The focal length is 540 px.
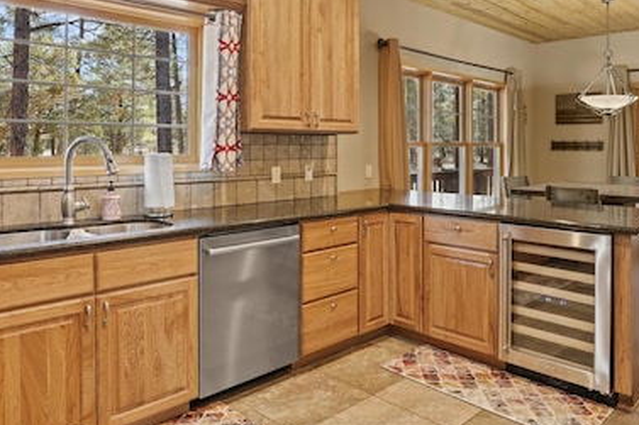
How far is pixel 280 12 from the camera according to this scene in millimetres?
3179

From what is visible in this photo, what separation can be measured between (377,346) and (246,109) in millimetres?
1649

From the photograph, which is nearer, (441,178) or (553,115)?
(441,178)

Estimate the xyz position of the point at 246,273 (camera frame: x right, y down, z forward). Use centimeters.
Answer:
(-35, 29, 276)

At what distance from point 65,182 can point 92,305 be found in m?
0.72

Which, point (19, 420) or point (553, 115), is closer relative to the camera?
point (19, 420)

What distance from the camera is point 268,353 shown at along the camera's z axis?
2.91 meters

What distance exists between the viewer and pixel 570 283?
266 cm

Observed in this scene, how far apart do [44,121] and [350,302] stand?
6.18ft

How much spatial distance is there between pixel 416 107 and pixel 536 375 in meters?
2.82

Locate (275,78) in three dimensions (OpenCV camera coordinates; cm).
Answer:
(-26, -80, 321)

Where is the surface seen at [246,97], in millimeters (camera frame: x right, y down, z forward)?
(-413, -675, 3149)

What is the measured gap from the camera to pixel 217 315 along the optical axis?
2.69m

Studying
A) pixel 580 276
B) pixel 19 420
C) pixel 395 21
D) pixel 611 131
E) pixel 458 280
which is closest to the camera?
pixel 19 420

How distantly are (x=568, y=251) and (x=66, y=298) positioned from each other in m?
2.23

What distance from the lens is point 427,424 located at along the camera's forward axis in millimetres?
2495

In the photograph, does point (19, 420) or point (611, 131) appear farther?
point (611, 131)

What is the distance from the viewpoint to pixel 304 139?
12.4 ft

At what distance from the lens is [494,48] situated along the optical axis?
572cm

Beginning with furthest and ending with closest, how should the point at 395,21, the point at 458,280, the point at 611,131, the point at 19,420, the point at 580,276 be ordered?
1. the point at 611,131
2. the point at 395,21
3. the point at 458,280
4. the point at 580,276
5. the point at 19,420

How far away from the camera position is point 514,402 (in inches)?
104

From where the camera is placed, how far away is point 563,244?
2601mm

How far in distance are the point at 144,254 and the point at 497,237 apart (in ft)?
5.81
